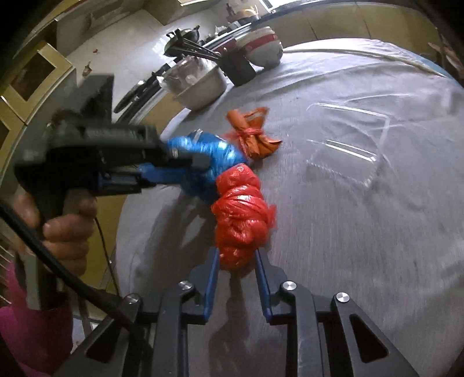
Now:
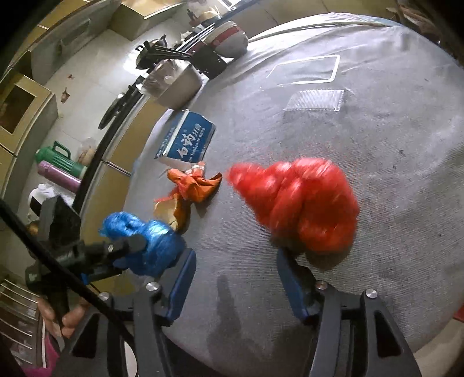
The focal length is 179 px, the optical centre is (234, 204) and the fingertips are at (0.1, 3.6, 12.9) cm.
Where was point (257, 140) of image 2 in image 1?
[269, 191]
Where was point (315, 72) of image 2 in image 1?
[353, 118]
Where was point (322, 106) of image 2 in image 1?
[351, 173]
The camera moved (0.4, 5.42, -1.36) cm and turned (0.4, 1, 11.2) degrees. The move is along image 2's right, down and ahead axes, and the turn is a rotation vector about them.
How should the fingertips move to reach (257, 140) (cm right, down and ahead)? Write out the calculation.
Match in image 1: (269, 191)
Lens distortion: too large to triangulate
Depth by eye: about 19.0 cm
Right of the camera: about 2.5 cm
Down from the camera: about -7.2 cm
Offset = (right, down, depth) - fingertips = (2.5, -7.2, 19.0) - (0.1, 3.6, 12.9) = (2.4, -10.8, 6.1) cm
Is that point where the fingertips would close? no
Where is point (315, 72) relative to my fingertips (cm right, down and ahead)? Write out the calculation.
Match in image 1: (353, 118)
Lens distortion: too large to triangulate
Depth by eye: about 17.2 cm
Right of the camera: about 10.8 cm
Down from the camera: about -17.7 cm
Offset = (right, down, depth) - fingertips = (10.8, -17.7, 17.2) - (0.1, 3.6, 12.9) = (10.7, -21.3, 4.3) cm
Is that point where the fingertips would close? no
